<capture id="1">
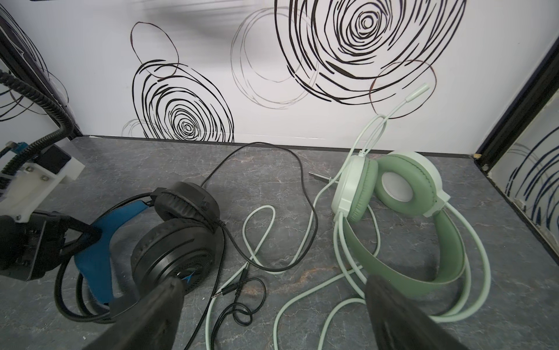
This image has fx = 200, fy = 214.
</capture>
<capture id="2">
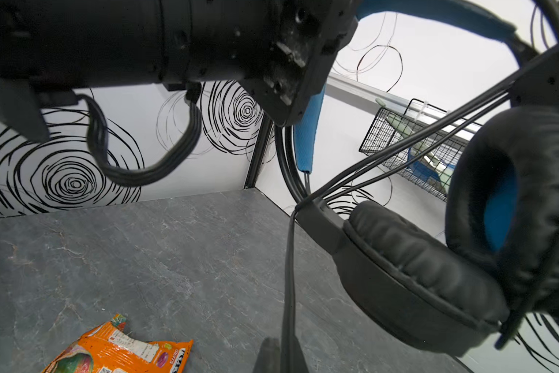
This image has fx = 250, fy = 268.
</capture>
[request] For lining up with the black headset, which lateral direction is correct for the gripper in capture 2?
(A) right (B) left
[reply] (A) right
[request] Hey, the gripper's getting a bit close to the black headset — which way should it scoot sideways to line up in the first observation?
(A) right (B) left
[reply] (B) left
